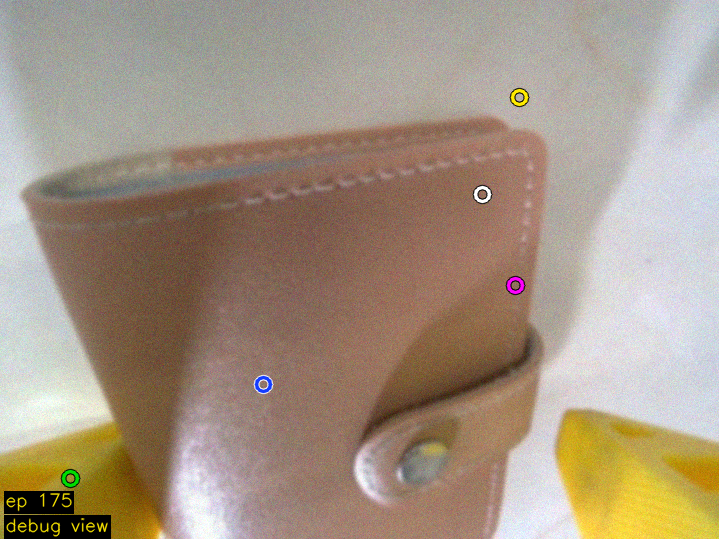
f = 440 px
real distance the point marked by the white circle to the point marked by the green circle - 7.5 centimetres.
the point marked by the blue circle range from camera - 6.6 centimetres.
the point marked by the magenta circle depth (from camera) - 7.7 centimetres.
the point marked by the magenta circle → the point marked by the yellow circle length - 3.5 centimetres.
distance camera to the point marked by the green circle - 6.6 centimetres.
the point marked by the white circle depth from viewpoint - 6.7 centimetres.
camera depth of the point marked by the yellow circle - 8.1 centimetres.
